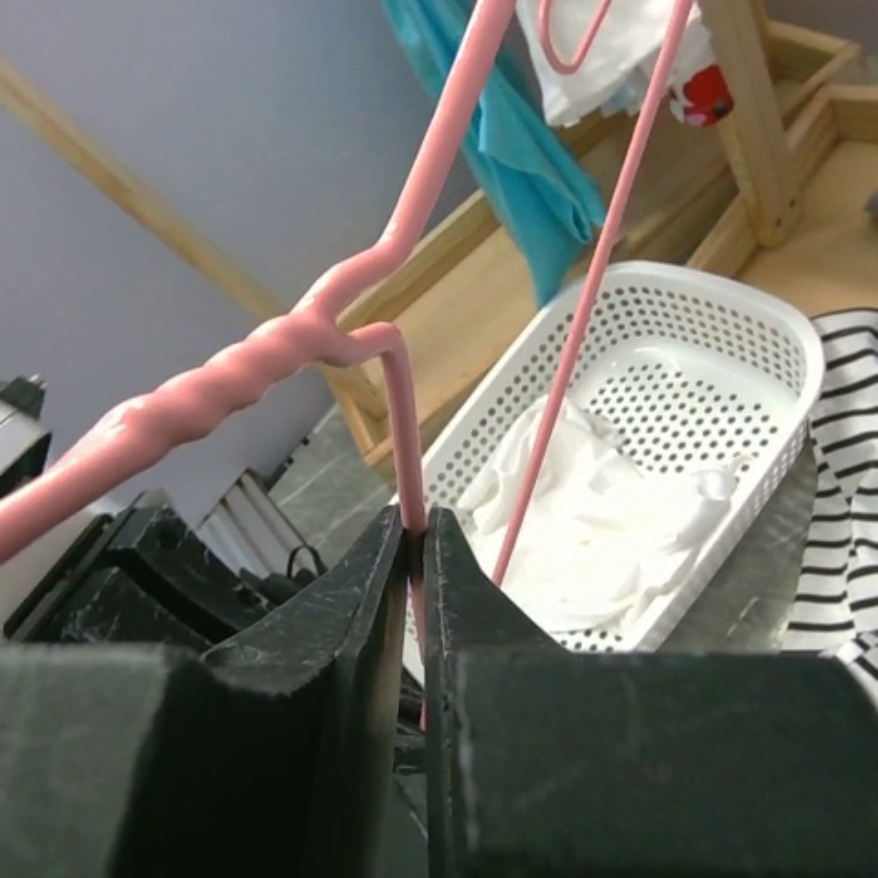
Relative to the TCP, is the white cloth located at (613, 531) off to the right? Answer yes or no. yes
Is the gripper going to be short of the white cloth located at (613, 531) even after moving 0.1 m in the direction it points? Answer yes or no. yes
